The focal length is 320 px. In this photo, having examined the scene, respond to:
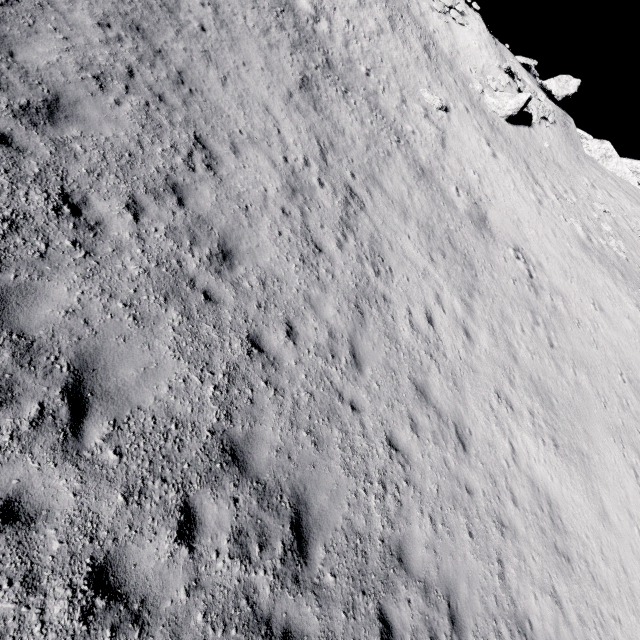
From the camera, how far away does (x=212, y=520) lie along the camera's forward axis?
4.82 metres

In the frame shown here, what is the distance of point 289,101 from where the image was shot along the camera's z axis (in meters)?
12.6

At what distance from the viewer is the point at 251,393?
6.15 m

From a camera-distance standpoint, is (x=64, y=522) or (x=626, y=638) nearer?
(x=64, y=522)

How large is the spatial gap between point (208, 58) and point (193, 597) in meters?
13.9

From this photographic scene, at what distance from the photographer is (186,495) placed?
4.76 metres

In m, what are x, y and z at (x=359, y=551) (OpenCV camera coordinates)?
(0.75, 4.37, 6.05)

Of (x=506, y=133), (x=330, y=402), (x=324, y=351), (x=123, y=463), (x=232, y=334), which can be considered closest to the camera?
(x=123, y=463)

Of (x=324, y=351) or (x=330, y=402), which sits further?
(x=324, y=351)

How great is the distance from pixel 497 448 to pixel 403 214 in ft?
31.3

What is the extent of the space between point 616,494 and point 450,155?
18.1 meters

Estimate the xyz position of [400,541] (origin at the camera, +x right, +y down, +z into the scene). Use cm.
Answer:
(168, 462, 667)

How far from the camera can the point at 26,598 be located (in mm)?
3428

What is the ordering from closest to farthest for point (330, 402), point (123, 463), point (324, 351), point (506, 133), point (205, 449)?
1. point (123, 463)
2. point (205, 449)
3. point (330, 402)
4. point (324, 351)
5. point (506, 133)

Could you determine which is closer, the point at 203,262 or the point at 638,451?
the point at 203,262

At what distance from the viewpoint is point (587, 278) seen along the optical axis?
1958 cm

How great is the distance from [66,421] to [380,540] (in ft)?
19.5

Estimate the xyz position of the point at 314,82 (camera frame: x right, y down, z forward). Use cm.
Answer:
(-25, -1078, 1453)

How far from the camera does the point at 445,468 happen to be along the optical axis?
27.6ft

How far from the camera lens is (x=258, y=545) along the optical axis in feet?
16.5

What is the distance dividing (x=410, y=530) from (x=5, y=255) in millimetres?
8874

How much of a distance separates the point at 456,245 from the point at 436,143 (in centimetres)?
822

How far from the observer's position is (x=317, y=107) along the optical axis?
13.7m
